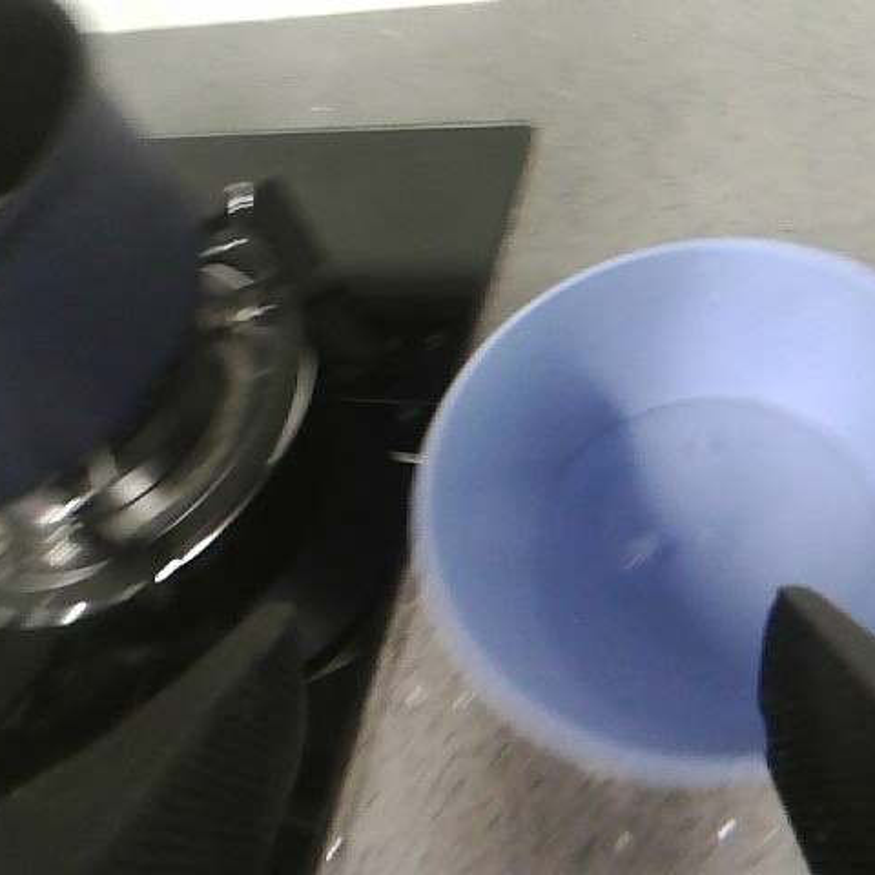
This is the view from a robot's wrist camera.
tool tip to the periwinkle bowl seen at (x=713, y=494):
18.3 cm
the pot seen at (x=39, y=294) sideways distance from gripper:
left: 13.5 cm
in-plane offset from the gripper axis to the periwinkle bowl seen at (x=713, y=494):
right: 5.9 cm, down: 5.5 cm
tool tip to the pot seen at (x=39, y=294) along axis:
14.6 cm
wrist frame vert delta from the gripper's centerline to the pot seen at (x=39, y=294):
up: 1.6 cm
